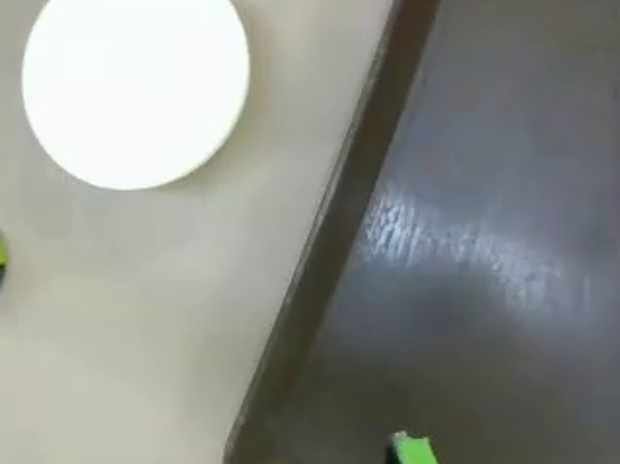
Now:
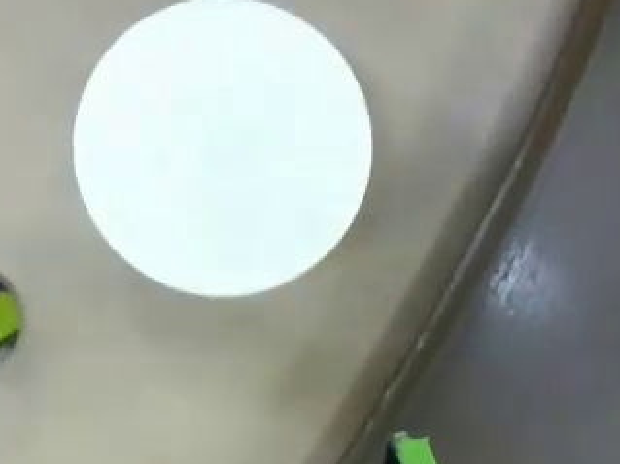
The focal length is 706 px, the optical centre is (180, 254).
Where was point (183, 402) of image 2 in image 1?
[140, 313]
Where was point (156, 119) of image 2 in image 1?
[81, 56]
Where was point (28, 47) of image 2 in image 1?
[1, 35]
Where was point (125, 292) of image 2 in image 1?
[85, 220]
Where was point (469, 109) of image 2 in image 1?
[350, 25]
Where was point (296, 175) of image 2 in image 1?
[188, 80]
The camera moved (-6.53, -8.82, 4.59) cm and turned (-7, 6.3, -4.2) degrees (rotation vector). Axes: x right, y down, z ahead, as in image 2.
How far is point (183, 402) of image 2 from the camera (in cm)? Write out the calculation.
Match in image 1: (140, 313)
Lens distortion: small
Without the rotation = (140, 313) rotated by (7, -6.3, 4.2) degrees = (60, 221)
Parallax in y = 221 - 402 = -181 px
Pixels from centre = 221 - 254 = -33 px
Depth = (focal length * move down - pixels from centre * move ahead) / parallax = (706 * (-8.82) - (-33) * 4.59) / (-181) = (-6226.92 - (-151.47)) / (-181) = -6075.45 / (-181) = 33.6 cm
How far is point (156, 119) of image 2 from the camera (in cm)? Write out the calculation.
Match in image 1: (81, 56)
Lens distortion: too large to triangulate
Depth by eye: about 26.2 cm
